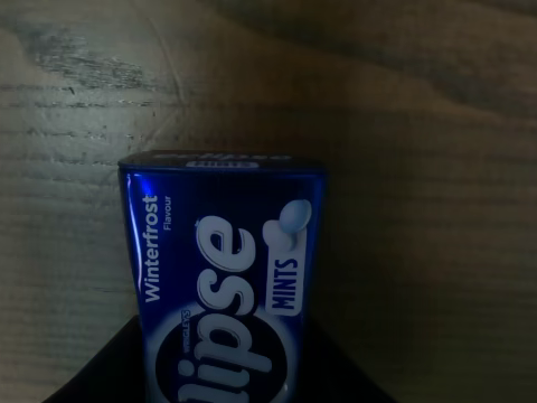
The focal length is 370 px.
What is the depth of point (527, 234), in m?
0.095
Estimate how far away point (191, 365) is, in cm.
6.8
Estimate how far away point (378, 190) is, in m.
0.093
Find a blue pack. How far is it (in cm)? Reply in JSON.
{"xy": [223, 208], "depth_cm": 6.9}
